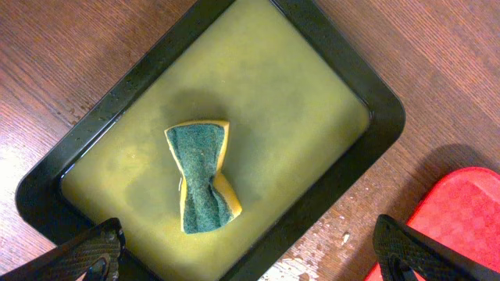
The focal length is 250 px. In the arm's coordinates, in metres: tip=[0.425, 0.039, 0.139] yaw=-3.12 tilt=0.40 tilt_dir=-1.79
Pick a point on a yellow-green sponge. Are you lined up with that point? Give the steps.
Yellow-green sponge: at (201, 176)
Going straight down, the gripper lands at: (234, 167)
Gap right in the image: about -0.027 m
Gap up in the image: about -0.002 m
Image right, in the arm's axes = (cos(yaw), sin(yaw)) = (cos(-3.12), sin(-3.12)) = (-1.000, -0.022)
Image up, in the arm's axes = (-sin(yaw), cos(yaw)) = (0.022, -1.000)
Move = gap right * image right + gap up * image up = -0.027 * (-1.000, -0.022) + (-0.002) * (0.022, -1.000) = (0.027, 0.003) m
Goal = tip + move = (0.425, 0.039) + (0.027, 0.003) = (0.452, 0.042) m
Distance to move = sqrt(0.027^2 + 0.003^2) = 0.027 m
Lined up (within 0.02 m)? 0.027 >= 0.02, so no
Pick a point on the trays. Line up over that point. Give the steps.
Trays: at (314, 200)
Going straight down, the gripper lands at: (234, 167)
Gap right in the image: about 0.072 m
Gap up in the image: about -0.028 m
Image right, in the arm's axes = (cos(yaw), sin(yaw)) = (cos(-3.12), sin(-3.12)) = (-1.000, -0.022)
Image up, in the arm's axes = (-sin(yaw), cos(yaw)) = (0.022, -1.000)
Move = gap right * image right + gap up * image up = 0.072 * (-1.000, -0.022) + (-0.028) * (0.022, -1.000) = (-0.073, 0.026) m
Goal = tip + move = (0.425, 0.039) + (-0.073, 0.026) = (0.352, 0.065) m
Distance to move = sqrt((-0.073)^2 + 0.026^2) = 0.077 m
Lined up before moving (within 0.02 m)? 0.077 >= 0.02, so no
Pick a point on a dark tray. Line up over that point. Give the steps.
Dark tray: at (375, 101)
Going straight down, the gripper lands at: (234, 167)
Gap right in the image: about 0.130 m
Gap up in the image: about 0.061 m
Image right, in the arm's axes = (cos(yaw), sin(yaw)) = (cos(-3.12), sin(-3.12)) = (-1.000, -0.022)
Image up, in the arm's axes = (-sin(yaw), cos(yaw)) = (0.022, -1.000)
Move = gap right * image right + gap up * image up = 0.130 * (-1.000, -0.022) + 0.061 * (0.022, -1.000) = (-0.129, -0.064) m
Goal = tip + move = (0.425, 0.039) + (-0.129, -0.064) = (0.296, -0.025) m
Distance to move = sqrt((-0.129)^2 + (-0.064)^2) = 0.144 m
Lined up before moving (within 0.02 m)? 0.144 >= 0.02, so no
